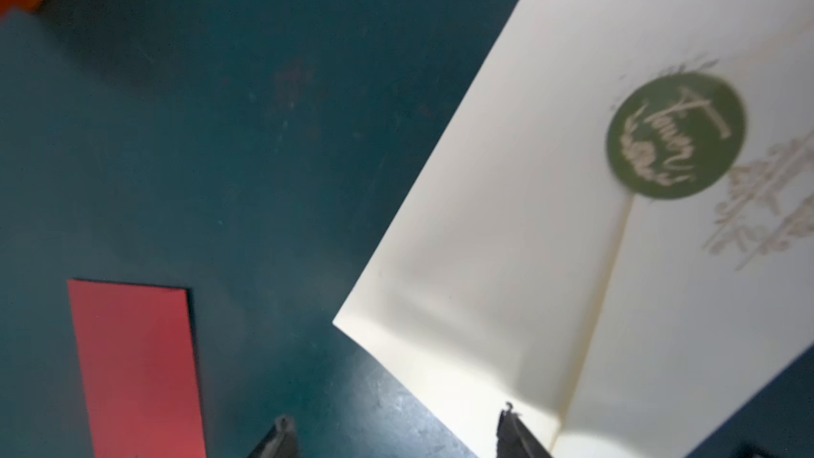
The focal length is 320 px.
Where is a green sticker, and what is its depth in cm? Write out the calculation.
Position in the image: (675, 136)
Edges: (649, 82), (703, 190)
Apparent size = √((703 − 649)² + (190 − 82)²) = 121 px
Actual size ≈ 3.0 cm
Depth = focal length × actual size ÷ apparent size = 320 × 3.0 ÷ 121 = 7.9 cm
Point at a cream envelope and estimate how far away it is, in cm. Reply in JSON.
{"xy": [544, 271], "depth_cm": 9.9}
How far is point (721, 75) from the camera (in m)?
0.079
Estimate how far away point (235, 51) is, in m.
0.135
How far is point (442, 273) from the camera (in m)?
0.112
